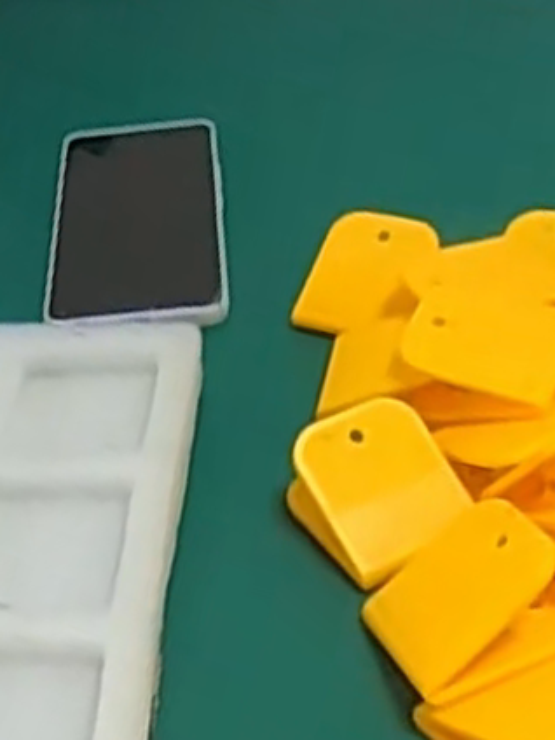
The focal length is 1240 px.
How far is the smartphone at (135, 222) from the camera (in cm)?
57.2
